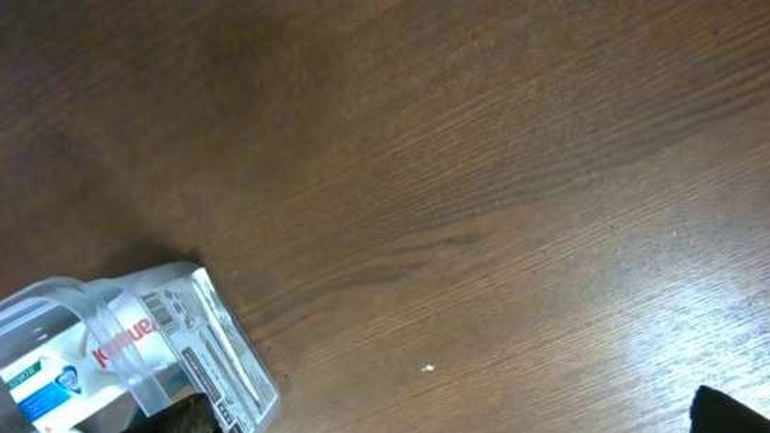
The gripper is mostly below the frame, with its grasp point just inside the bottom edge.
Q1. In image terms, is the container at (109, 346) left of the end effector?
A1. yep

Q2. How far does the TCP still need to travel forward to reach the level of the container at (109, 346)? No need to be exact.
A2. Roughly 0.08 m ahead of the tips.

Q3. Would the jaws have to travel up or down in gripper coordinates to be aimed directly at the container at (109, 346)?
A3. The gripper should go down.

